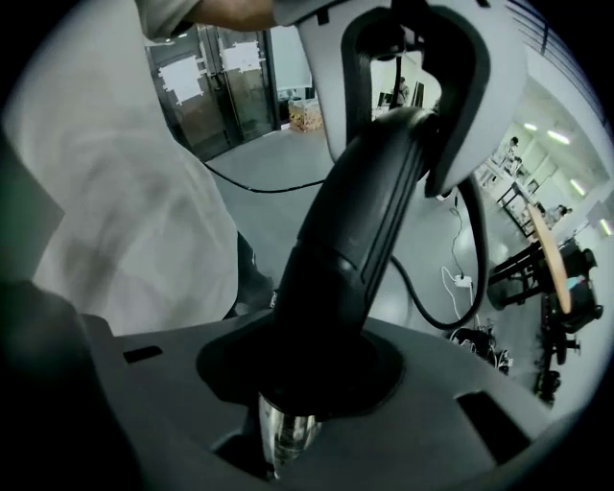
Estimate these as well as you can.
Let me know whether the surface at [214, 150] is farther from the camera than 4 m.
no
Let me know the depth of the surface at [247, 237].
1.18 m
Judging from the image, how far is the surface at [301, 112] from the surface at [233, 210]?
2.07 m
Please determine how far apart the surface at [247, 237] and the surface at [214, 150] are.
1.76 m
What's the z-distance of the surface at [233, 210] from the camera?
1.35 m
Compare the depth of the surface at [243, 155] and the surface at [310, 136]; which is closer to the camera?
the surface at [243, 155]
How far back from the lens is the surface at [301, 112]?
1.99 m
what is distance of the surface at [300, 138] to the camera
2.21 m
